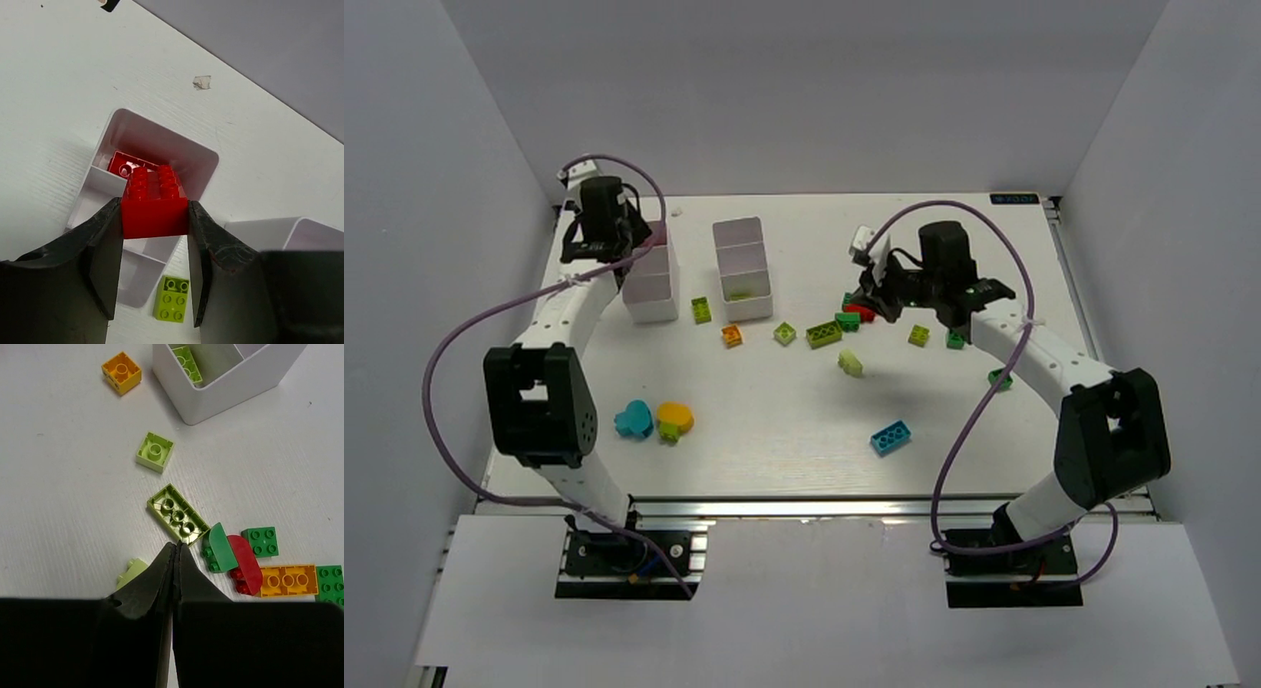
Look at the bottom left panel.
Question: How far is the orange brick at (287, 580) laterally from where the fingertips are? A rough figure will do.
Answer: 11 centimetres to the right

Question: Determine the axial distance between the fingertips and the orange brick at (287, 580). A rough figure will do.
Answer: 7 centimetres

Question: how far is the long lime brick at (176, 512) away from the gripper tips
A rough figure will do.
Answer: 16 centimetres

